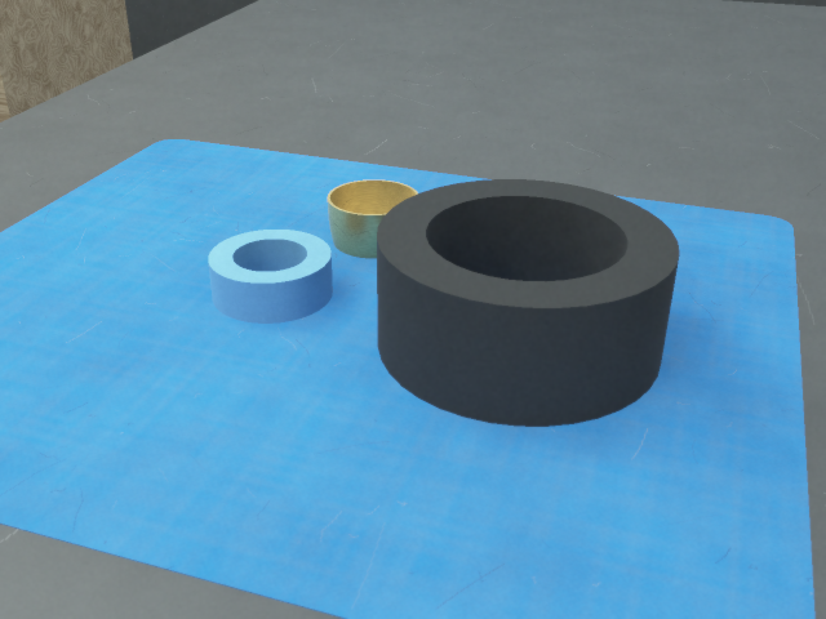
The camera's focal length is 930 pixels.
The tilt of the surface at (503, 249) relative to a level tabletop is 90°.
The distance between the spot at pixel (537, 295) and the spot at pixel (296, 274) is 11.7 centimetres.
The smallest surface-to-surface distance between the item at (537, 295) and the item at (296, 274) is 2.9 centimetres.
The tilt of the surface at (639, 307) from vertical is 0°.
